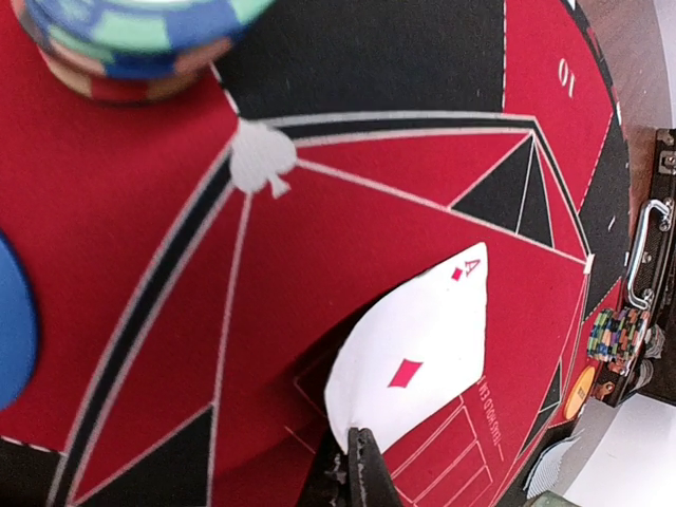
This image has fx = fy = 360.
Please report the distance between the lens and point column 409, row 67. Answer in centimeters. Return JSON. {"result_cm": 8.8}
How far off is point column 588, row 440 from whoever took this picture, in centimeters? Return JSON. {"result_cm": 37.4}
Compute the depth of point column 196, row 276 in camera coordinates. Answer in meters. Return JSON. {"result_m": 0.071}
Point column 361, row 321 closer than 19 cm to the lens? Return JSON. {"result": true}
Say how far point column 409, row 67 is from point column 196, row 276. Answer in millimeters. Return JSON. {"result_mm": 75}
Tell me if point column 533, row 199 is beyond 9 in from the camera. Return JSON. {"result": false}
